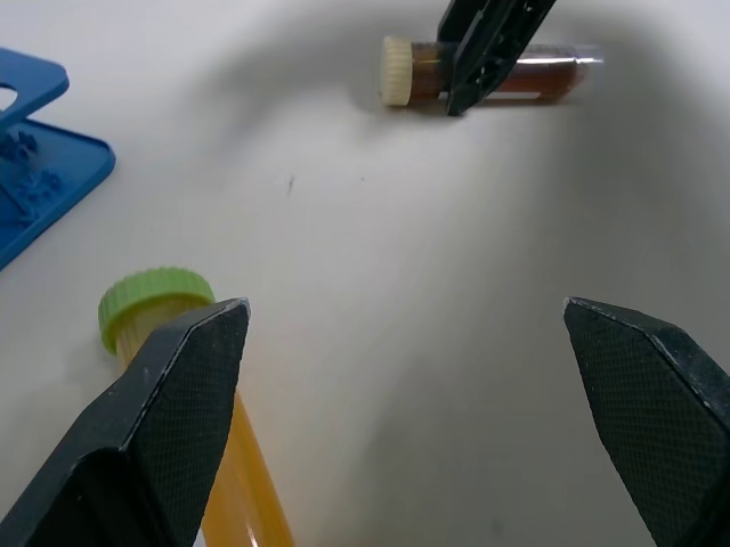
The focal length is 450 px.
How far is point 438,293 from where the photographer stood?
15.8 centimetres

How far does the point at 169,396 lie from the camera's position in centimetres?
6.5

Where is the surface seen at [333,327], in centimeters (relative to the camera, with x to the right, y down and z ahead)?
(-1.0, 1.7, 15.0)

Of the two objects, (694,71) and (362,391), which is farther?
(694,71)

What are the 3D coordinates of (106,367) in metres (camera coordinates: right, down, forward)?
(-0.082, 0.029, 0.143)

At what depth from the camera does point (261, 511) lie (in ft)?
0.339

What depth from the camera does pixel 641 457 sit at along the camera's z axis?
0.241 feet

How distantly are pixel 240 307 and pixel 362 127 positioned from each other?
0.147 m

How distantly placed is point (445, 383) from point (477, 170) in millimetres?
103

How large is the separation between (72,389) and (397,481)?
102 millimetres

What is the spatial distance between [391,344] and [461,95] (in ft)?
0.441

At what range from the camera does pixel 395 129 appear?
217 millimetres

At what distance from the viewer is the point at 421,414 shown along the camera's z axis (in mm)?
131

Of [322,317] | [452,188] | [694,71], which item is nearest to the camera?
[322,317]

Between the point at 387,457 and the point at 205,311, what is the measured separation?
0.068 meters

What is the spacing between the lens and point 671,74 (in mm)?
245

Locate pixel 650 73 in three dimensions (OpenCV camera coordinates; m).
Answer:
(0.156, -0.111, 0.246)

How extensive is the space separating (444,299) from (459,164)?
0.243 feet

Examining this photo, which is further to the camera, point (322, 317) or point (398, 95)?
point (398, 95)

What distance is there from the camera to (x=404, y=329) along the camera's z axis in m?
0.149

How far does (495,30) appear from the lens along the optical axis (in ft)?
0.621

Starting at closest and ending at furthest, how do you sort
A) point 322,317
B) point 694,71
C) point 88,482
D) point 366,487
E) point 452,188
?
point 88,482 < point 366,487 < point 322,317 < point 452,188 < point 694,71

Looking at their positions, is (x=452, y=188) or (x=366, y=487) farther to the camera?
(x=452, y=188)
